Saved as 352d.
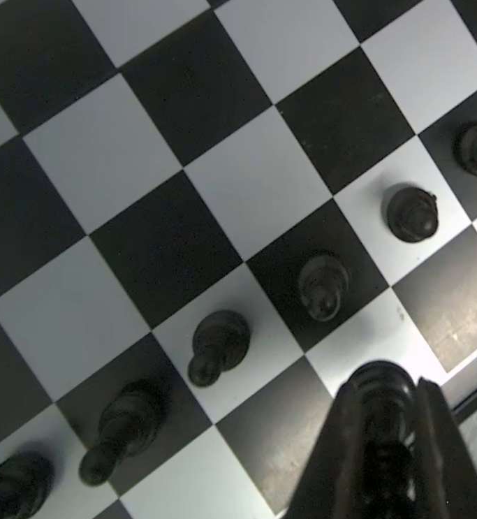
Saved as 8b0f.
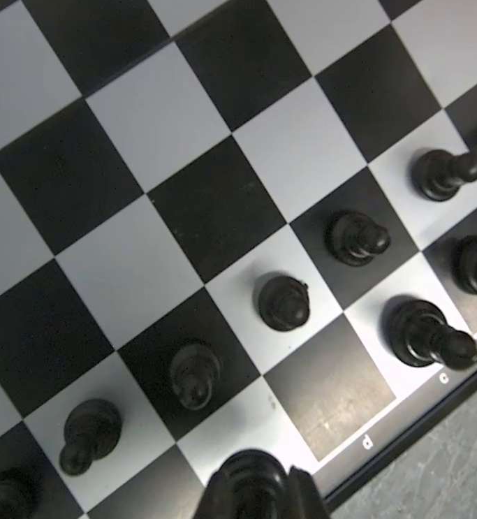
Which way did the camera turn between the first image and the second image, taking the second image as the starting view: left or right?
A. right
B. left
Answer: B
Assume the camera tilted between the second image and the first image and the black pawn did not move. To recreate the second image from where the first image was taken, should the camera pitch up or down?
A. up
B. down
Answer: A
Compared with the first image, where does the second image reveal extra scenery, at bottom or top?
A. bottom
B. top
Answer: B
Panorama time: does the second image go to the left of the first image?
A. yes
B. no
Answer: B
